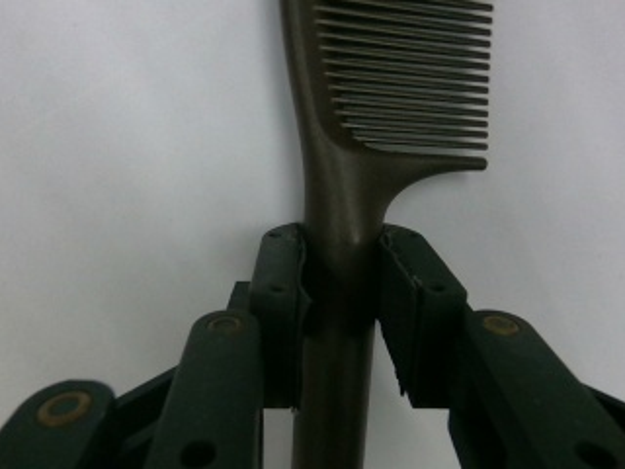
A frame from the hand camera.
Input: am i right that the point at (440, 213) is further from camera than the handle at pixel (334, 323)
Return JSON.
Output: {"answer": true}
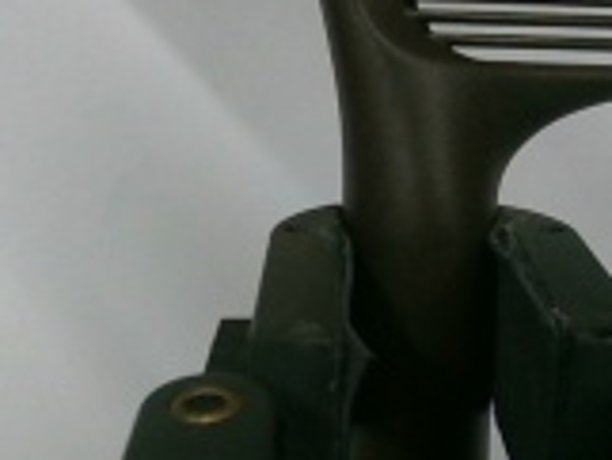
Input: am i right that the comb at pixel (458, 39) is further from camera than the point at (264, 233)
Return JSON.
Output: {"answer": false}
